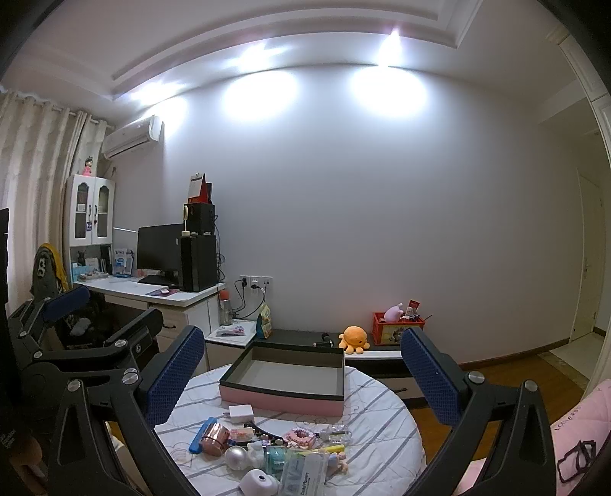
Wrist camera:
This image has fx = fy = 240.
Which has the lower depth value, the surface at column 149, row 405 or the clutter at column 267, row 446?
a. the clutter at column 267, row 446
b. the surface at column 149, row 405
b
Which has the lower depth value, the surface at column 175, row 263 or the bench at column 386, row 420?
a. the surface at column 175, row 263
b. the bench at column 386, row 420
b
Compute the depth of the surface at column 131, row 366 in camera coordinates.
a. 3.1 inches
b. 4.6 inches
a
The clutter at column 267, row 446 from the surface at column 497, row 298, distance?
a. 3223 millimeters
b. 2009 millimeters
b
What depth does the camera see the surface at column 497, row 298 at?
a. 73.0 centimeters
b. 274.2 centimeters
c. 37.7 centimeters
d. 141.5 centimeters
d
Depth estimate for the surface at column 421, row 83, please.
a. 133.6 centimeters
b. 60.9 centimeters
a
